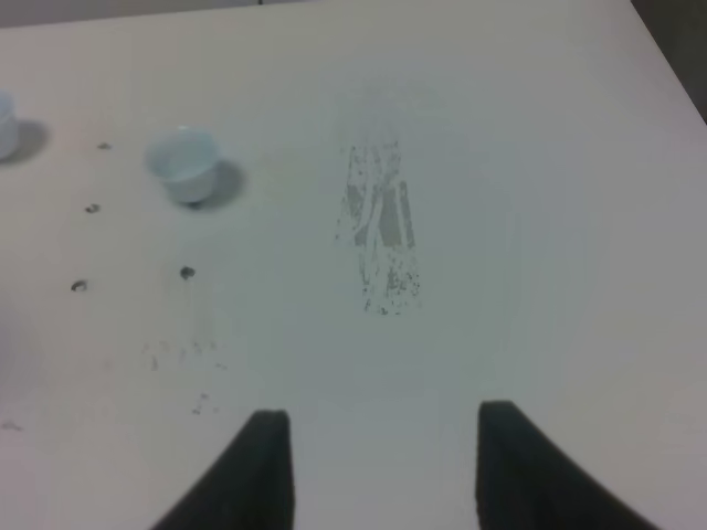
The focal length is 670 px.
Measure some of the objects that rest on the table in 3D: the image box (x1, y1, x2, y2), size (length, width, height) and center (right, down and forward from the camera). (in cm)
1. white cup: [146, 127, 219, 203], [4.9, 4.7, 4.2], [-12.3, -6.8, 51.0] cm

